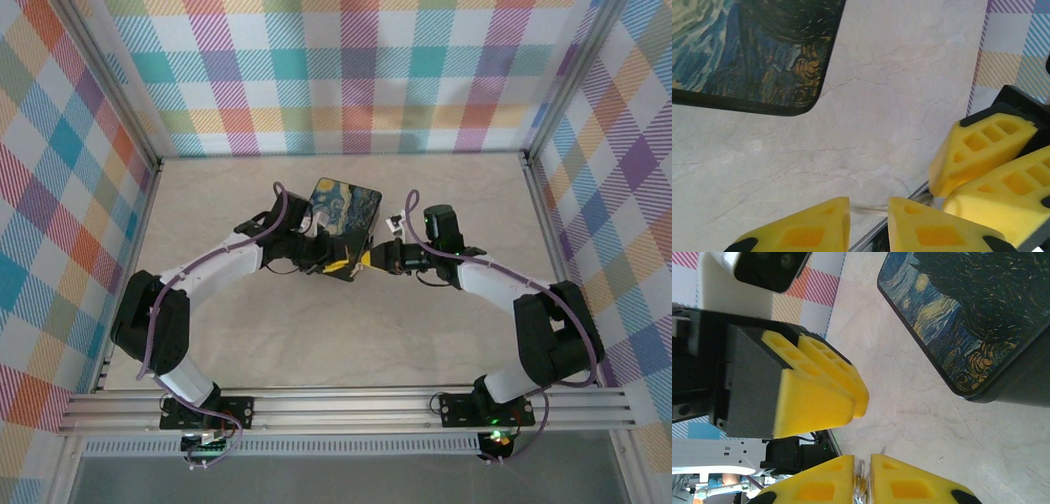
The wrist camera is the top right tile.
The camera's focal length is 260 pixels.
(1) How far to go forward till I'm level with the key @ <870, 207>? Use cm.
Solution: 19.9 cm
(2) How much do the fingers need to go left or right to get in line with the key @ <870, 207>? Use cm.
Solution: 0.4 cm to the right
